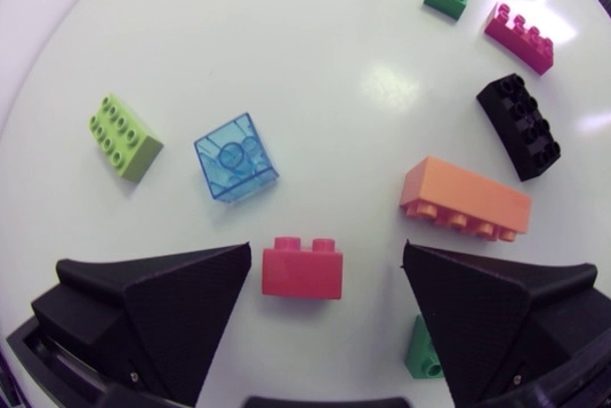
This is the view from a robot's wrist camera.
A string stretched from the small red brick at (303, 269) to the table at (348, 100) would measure nine centimetres.
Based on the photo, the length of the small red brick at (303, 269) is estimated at three centimetres.
